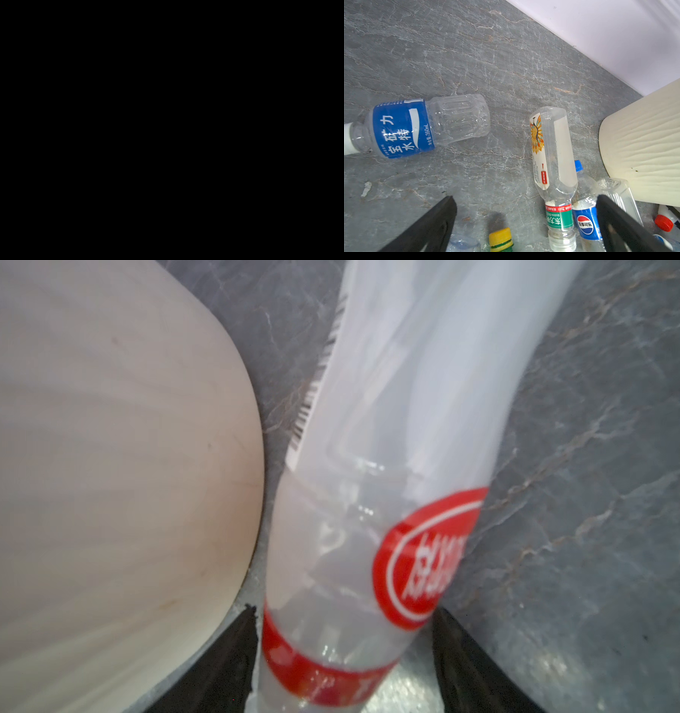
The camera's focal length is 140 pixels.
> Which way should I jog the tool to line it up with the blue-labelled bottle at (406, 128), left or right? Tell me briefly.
My answer: left.
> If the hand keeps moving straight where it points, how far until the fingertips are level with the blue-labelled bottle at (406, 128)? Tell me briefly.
76 millimetres.
